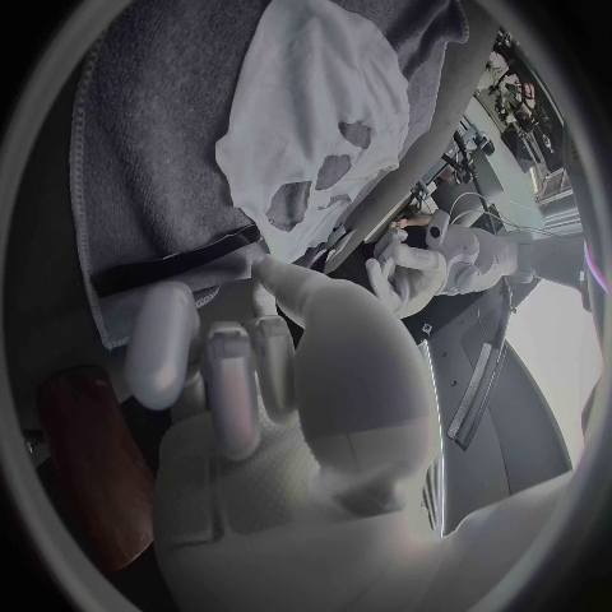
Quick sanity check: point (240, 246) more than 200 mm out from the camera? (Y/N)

N

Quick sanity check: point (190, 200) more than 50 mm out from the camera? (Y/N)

Y

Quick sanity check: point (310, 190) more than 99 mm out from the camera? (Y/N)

Y

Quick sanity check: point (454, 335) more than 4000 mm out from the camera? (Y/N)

N

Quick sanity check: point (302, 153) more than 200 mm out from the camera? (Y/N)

N

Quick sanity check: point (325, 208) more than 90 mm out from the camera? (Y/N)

Y

